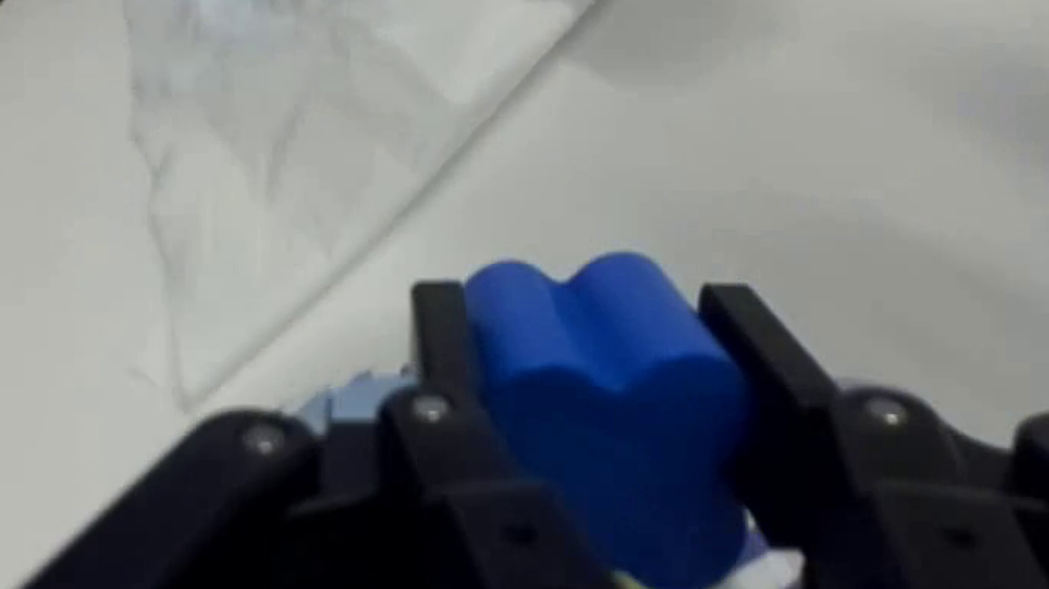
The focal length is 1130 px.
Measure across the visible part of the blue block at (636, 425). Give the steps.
True span ≈ 5.5 cm
Endpoints: (509, 261), (744, 564)
Apparent span = √((744 − 509)² + (564 − 261)²) = 383 px
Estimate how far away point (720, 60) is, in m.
0.27
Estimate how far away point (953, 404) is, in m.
0.24
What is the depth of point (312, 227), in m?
0.28
